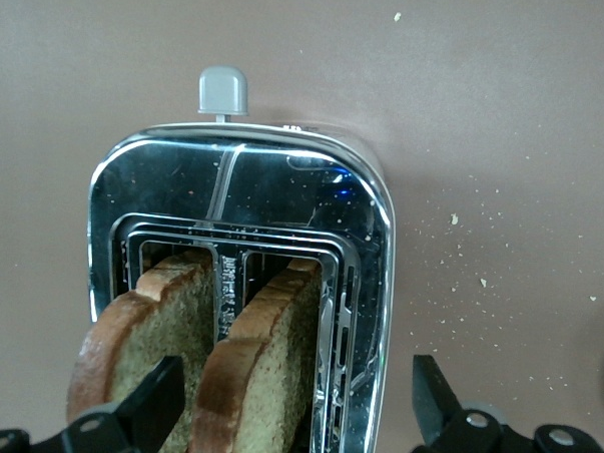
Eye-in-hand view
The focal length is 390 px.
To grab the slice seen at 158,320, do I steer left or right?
Left, I think.
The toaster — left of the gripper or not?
yes
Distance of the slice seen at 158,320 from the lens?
I'd estimate 174 millimeters.
